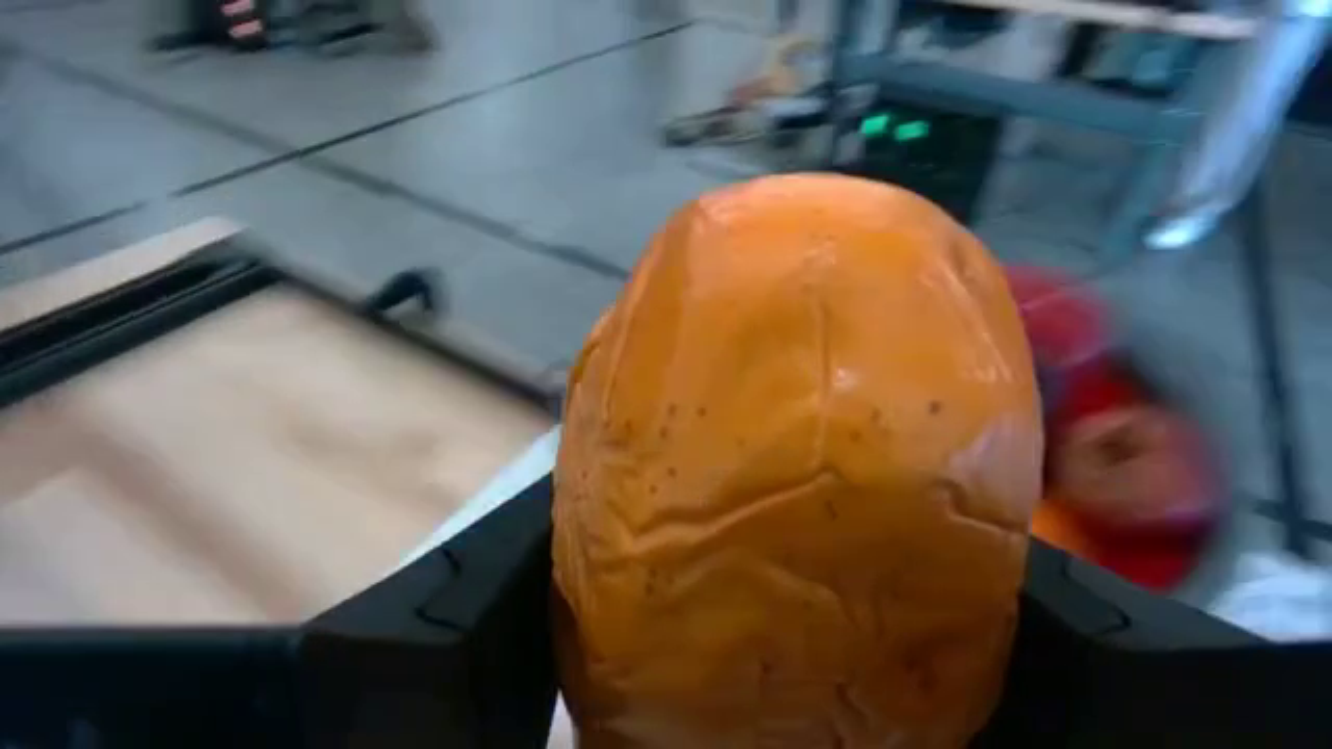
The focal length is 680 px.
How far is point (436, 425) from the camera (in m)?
0.520
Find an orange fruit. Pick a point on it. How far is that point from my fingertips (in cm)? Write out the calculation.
Where the fingertips would meet: pixel (733, 495), depth ~ 10.9 cm
Orange fruit: pixel (802, 469), depth ~ 6.1 cm
Forward = object depth - fingertip depth = 6.1 - 10.9 = -4.8 cm
Right of the fingertips ~ 0.2 cm
Down from the fingertips ~ -1.0 cm
Straight-line distance = sqrt(forward**2 + right**2 + down**2) = sqrt((-4.8)**2 + 0.2**2 + (-1.0)**2) = 4.9 cm
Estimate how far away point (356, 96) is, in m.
3.646
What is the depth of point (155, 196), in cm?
266.0
